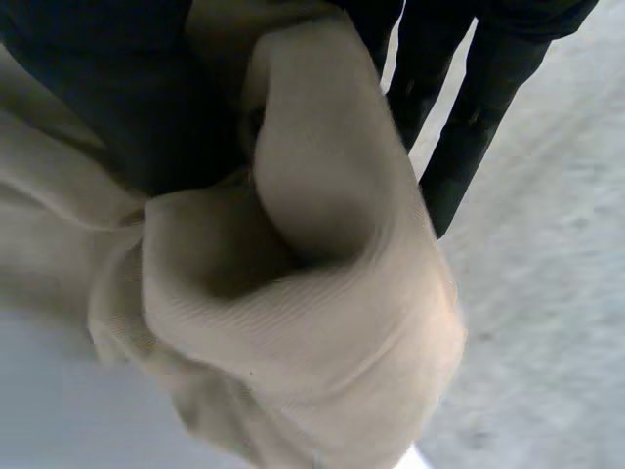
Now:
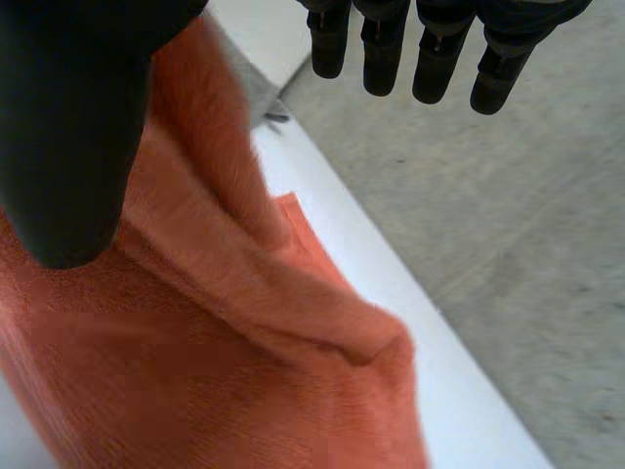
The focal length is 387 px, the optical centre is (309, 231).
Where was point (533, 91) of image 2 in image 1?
[412, 153]
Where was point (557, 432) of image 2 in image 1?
[443, 453]
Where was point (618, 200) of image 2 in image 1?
[479, 247]
